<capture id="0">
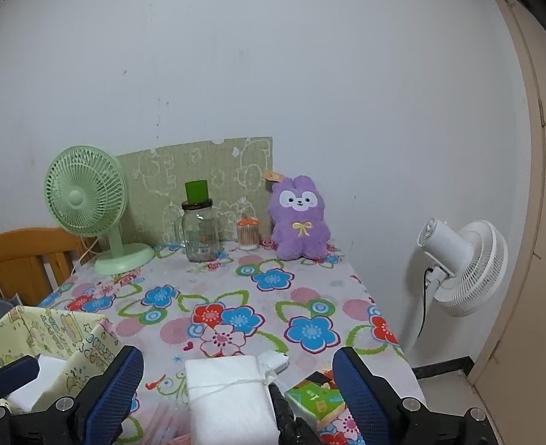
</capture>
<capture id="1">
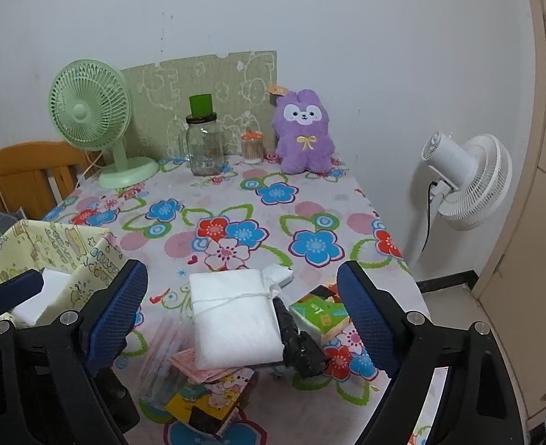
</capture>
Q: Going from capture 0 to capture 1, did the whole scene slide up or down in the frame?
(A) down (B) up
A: (B) up
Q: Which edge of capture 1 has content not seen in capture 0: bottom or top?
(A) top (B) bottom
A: (B) bottom
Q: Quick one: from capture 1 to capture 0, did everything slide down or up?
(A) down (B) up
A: (A) down
